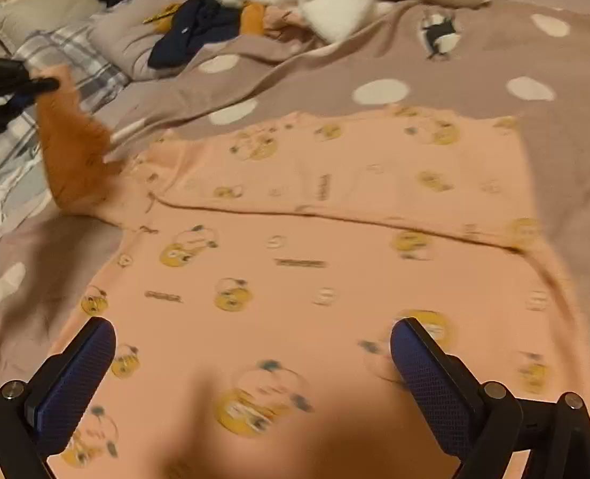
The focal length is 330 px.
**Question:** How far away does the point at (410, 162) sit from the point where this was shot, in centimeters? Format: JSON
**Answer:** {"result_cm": 24.4}

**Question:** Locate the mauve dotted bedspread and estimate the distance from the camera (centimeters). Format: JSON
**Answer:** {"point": [496, 63], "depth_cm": 32.6}

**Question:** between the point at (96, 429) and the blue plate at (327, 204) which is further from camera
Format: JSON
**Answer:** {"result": null}

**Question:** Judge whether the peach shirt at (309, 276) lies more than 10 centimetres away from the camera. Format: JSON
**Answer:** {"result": true}

